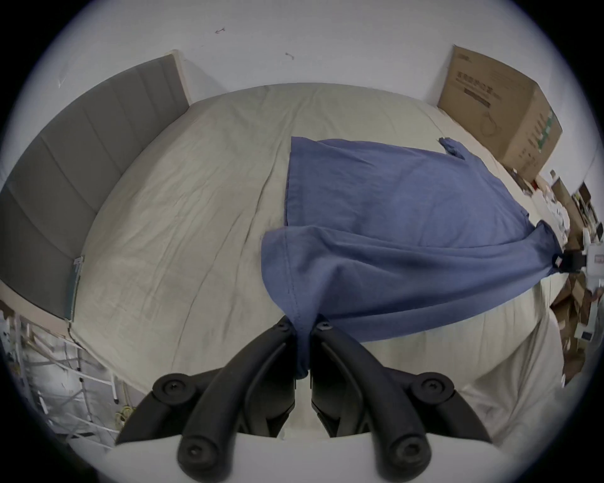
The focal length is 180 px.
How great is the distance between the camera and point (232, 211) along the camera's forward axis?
0.248m

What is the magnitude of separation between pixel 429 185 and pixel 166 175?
0.542 meters

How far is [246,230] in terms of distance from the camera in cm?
22.9

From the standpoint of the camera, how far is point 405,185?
255 mm

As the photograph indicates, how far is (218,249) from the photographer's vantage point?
0.216 meters

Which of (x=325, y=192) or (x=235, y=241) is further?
(x=325, y=192)

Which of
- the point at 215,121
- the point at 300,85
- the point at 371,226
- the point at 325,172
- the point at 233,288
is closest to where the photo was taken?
the point at 233,288

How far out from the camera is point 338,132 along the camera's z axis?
0.362 m

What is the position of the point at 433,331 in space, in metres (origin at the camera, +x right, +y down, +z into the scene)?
(0.153, 0.104, 0.155)

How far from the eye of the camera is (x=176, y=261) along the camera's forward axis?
21.0cm

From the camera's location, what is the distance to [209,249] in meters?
0.217

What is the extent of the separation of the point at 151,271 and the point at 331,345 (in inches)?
10.66

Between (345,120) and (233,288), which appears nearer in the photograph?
(233,288)

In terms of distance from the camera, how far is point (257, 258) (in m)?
0.209

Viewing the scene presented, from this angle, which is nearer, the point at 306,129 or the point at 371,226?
the point at 371,226

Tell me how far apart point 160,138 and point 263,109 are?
1.356ft

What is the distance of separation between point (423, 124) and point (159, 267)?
81.8cm

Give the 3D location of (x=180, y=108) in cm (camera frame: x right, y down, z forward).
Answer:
(-62.0, -68.4, 59.5)

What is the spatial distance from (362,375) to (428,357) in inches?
6.75

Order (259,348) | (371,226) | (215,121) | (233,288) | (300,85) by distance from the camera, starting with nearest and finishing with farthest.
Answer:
(259,348) → (233,288) → (371,226) → (215,121) → (300,85)

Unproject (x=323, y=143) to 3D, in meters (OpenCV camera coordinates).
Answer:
(0.042, -0.196, 0.319)

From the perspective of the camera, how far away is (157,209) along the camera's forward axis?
0.264 metres

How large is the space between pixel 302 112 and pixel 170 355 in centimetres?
60.4
